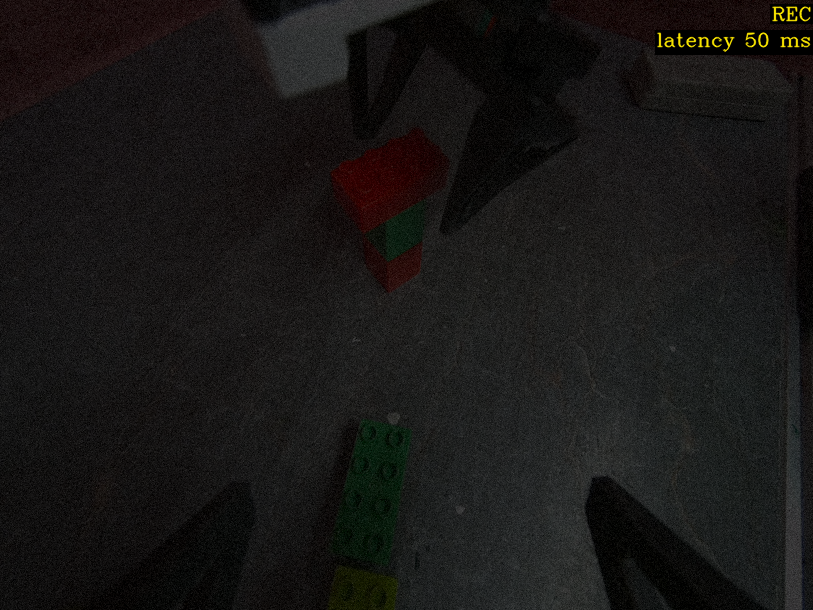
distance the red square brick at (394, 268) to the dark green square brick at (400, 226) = 37 mm.
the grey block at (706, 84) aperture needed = 70 mm.
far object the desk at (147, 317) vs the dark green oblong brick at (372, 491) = The desk.
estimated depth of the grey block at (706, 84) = 382 mm.
